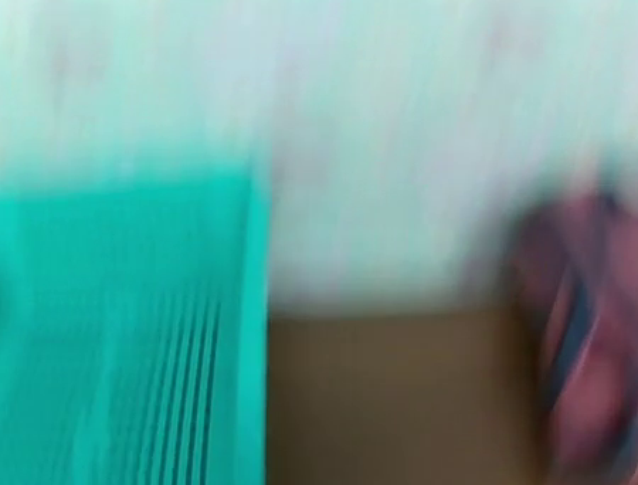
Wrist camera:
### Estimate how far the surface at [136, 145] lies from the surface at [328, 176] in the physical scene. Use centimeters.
15.1 centimeters.

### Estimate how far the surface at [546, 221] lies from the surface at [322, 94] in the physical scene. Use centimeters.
19.5 centimeters.

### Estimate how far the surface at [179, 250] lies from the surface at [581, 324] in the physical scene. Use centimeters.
30.4 centimeters.

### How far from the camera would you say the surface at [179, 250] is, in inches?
18.4 inches.

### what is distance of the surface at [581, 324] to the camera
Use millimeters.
347 millimeters.

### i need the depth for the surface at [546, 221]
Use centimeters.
43.5 centimeters.

